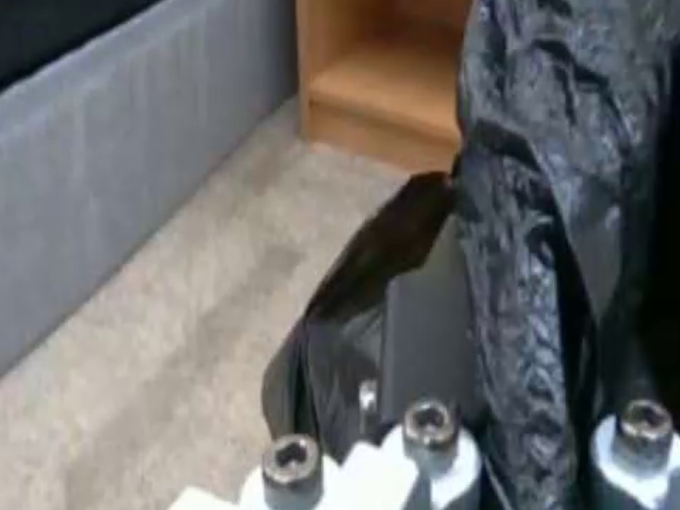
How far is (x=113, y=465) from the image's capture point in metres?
0.63

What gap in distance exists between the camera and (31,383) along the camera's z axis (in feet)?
2.30

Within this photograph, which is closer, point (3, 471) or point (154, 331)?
point (3, 471)

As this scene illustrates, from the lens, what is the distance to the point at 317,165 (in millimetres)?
978

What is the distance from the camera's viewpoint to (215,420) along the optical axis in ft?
2.19

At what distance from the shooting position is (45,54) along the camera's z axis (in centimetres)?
72.0

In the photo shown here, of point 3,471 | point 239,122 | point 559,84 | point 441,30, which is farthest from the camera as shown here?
point 441,30

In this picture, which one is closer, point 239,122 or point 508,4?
point 508,4

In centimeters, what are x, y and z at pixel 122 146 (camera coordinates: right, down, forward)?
(-23.5, -9.0, 79.2)

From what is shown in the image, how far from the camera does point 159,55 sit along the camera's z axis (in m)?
0.82

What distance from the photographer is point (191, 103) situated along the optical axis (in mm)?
888

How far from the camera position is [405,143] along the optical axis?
0.96 metres

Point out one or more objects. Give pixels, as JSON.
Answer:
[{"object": "crinkled black plastic bag", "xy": [587, 125]}]

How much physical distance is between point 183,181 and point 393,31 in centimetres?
42.7

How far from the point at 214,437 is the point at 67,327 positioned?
0.681 feet

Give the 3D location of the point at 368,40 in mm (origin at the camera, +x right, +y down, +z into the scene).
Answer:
(49, -260, 1112)

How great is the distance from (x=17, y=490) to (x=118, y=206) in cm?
26.6

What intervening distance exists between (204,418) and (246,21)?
1.517 feet
